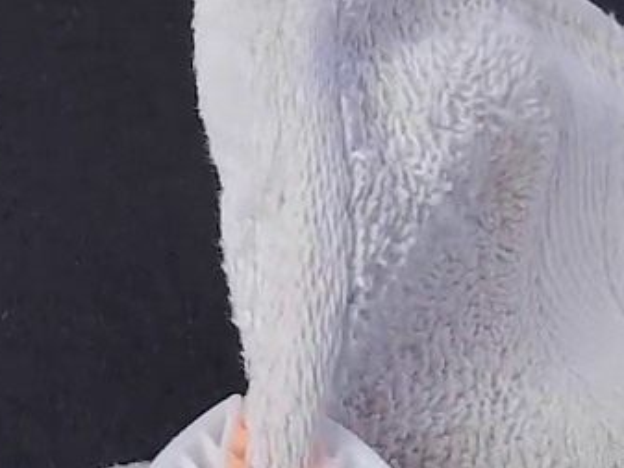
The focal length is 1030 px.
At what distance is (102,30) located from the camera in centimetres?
19.6

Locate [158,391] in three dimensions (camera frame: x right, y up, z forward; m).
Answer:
(-0.027, -0.028, 0.177)

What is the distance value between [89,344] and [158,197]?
3.1cm

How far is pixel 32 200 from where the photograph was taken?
18.3 centimetres

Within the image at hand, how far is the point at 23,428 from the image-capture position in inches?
6.72

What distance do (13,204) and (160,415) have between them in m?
0.05

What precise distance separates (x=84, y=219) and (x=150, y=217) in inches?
0.49

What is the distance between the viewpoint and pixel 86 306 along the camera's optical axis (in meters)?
0.18

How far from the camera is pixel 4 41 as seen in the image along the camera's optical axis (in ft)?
0.63

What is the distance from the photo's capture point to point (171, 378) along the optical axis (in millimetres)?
178

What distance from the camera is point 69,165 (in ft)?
0.61

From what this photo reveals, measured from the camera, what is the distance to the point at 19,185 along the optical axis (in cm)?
18.4

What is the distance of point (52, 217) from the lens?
183 mm

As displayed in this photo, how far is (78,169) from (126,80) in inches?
0.81

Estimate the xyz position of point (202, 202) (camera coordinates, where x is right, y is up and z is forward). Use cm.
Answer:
(-2.0, 0.6, 18.9)

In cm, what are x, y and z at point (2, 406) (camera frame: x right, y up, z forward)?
(-5.4, -3.0, 17.1)
